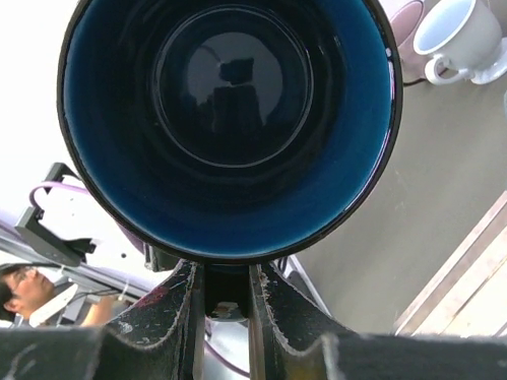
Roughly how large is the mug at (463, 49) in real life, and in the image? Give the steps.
Real size ≈ 11.7 cm
Opposite edges: (431, 11), (491, 81)
Apparent size = √((491 − 431)² + (81 − 11)²) = 92 px
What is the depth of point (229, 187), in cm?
14.7
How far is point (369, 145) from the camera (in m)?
0.112
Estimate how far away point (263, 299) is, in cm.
9.2
